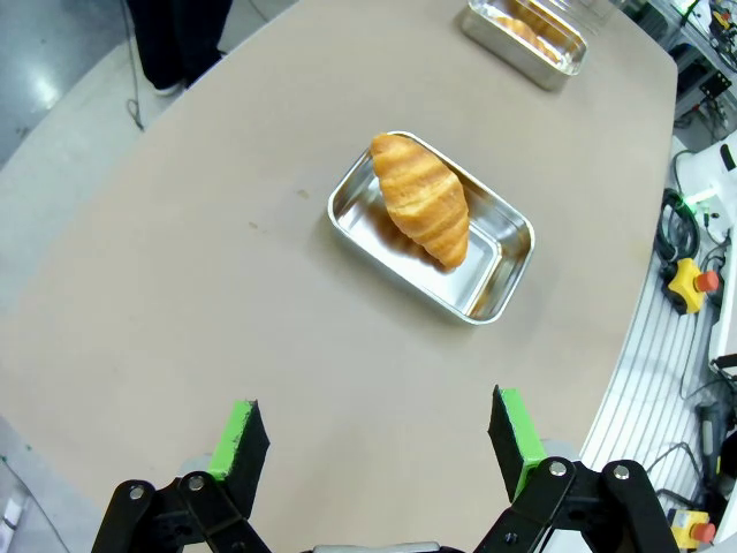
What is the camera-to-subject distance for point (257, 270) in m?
0.382

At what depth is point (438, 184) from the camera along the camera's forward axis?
1.172 ft

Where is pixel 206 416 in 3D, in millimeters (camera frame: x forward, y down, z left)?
(342, 119, 145)

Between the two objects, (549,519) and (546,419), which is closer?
(549,519)

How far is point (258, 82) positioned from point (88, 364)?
0.351 meters

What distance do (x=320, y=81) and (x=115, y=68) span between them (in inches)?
58.51

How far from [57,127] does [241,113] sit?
143.5 cm

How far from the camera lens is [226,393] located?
0.350 meters

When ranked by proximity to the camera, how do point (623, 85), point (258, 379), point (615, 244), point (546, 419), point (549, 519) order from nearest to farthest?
point (549, 519), point (258, 379), point (546, 419), point (615, 244), point (623, 85)

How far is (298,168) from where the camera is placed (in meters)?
0.415

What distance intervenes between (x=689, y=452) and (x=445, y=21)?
873 mm

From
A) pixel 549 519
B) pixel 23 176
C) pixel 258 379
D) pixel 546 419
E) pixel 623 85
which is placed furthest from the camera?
pixel 23 176

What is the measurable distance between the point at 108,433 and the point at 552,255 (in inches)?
19.84

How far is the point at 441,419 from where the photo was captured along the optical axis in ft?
1.262

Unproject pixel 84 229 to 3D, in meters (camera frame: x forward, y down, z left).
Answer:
(0.353, -0.053, 0.287)

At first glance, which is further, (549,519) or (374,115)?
(374,115)

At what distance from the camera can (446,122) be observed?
0.468 metres

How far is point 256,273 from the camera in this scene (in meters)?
0.381

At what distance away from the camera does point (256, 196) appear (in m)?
0.399

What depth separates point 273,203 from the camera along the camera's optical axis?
15.77 inches

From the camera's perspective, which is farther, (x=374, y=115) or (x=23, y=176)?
(x=23, y=176)

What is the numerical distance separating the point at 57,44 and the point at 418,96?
194.0 centimetres

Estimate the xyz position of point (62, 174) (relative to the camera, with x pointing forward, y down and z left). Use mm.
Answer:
(1217, -399, 1127)
